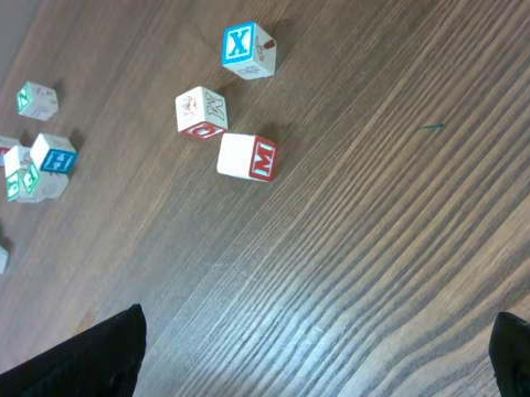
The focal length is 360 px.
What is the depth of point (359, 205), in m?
0.243
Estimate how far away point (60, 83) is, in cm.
43.5
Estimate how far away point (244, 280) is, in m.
0.281
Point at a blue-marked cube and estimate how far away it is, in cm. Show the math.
Pixel: (248, 55)
Endpoints: (248, 22), (248, 78)
Size in pixels = 78 − 22 = 56 px
True size ≈ 4.1 cm
Distance from the camera = focal length × true size ÷ size in pixels = 360 × 4.1 ÷ 56 = 26.4 cm
